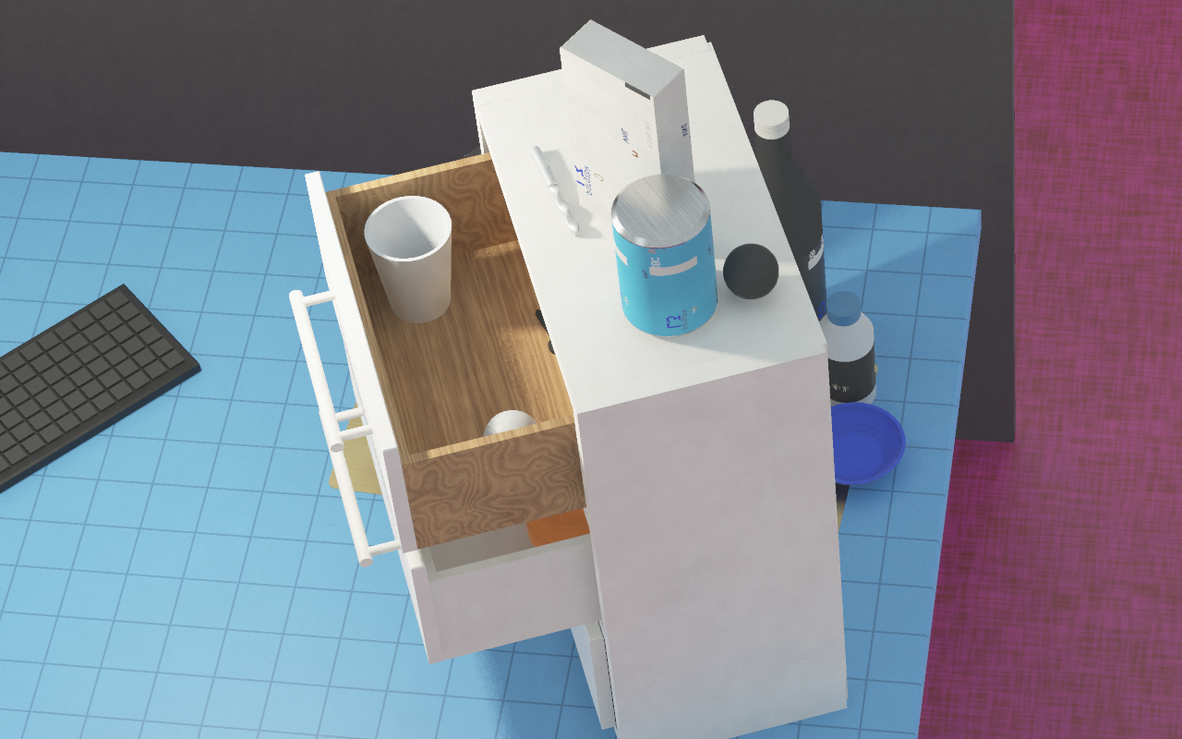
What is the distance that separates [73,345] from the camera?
3.661 meters

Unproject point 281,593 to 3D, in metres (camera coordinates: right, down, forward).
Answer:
(-0.271, 0.196, 3.477)

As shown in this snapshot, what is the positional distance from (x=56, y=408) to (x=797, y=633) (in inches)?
30.33

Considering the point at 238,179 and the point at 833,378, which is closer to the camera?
the point at 833,378

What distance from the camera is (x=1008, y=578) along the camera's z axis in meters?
4.193

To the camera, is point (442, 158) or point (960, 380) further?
point (442, 158)

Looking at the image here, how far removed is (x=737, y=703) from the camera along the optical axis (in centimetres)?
330.4

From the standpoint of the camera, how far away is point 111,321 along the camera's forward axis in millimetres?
3676

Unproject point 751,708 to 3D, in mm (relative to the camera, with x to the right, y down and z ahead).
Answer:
(134, 283, 3314)

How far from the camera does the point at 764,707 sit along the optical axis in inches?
130.61

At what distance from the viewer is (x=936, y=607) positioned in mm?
4177

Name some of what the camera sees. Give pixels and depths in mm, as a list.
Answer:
- bottle (849, 350): 3488 mm
- ball (751, 271): 3000 mm

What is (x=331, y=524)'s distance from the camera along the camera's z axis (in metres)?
3.522

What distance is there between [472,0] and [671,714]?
2.996 feet

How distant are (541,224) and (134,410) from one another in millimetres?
662

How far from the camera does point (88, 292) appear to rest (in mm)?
3724

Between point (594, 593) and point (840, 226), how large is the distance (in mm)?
638

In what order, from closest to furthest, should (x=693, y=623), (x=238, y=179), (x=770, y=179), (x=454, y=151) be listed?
(x=693, y=623) < (x=770, y=179) < (x=238, y=179) < (x=454, y=151)
